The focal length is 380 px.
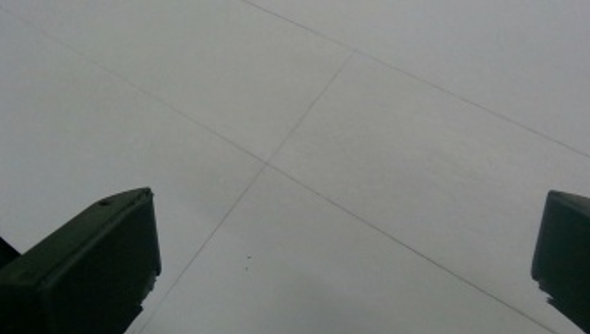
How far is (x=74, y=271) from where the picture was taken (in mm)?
62

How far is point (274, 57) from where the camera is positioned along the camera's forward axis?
9.50 inches

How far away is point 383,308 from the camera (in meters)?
0.17

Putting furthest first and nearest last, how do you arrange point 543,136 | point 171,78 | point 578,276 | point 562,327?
point 171,78 → point 543,136 → point 562,327 → point 578,276

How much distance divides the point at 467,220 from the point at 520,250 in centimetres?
2.7

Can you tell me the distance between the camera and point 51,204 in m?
0.21

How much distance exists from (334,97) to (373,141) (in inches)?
1.43

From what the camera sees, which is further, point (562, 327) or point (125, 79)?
point (125, 79)

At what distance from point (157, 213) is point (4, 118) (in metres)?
0.12

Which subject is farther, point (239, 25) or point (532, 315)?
point (239, 25)

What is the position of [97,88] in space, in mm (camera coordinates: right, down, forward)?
(-123, -48, 243)

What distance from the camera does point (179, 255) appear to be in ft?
0.63

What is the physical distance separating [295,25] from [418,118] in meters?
0.10

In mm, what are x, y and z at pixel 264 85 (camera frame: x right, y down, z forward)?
(-18, -49, 233)

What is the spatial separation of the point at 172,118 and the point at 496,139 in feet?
0.60

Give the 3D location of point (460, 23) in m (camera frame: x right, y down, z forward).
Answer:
(0.105, -0.091, 0.241)

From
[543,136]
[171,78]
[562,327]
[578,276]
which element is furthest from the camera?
[171,78]

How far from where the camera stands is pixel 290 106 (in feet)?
0.73

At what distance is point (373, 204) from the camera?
194mm

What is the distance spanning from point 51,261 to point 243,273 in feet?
0.42

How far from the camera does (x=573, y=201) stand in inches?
2.96

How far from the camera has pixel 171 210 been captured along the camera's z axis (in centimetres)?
20.3

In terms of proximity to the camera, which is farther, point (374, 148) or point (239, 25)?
point (239, 25)
